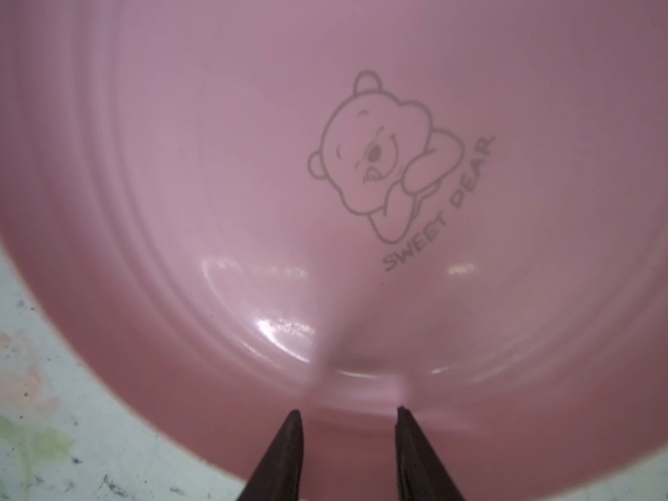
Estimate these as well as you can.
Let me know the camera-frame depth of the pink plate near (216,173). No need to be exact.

approx. 9 cm

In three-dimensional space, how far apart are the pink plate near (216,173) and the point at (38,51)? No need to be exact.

approx. 5 cm

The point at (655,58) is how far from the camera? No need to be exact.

approx. 7 cm

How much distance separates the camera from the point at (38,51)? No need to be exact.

approx. 9 cm

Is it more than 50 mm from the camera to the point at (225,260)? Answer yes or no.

yes

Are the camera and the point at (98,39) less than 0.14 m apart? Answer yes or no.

yes

